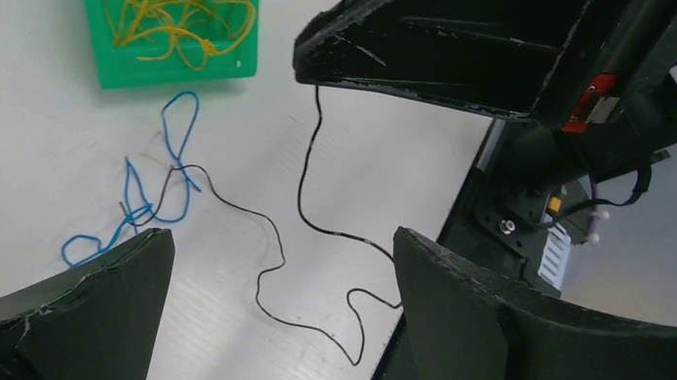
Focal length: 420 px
The left/right displacement of the green plastic bin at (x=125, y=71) relative to the tool tip is eleven centimetres to the left.
The green plastic bin appears at a camera distance of thirty centimetres.
